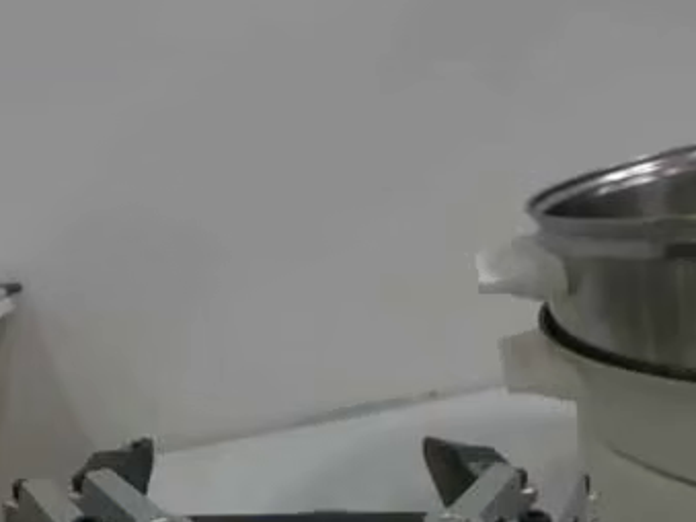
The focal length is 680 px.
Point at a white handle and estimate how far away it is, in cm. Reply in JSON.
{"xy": [520, 270], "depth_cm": 36.6}
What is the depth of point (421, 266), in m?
0.691
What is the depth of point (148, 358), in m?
0.738
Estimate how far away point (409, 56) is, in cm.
65.1
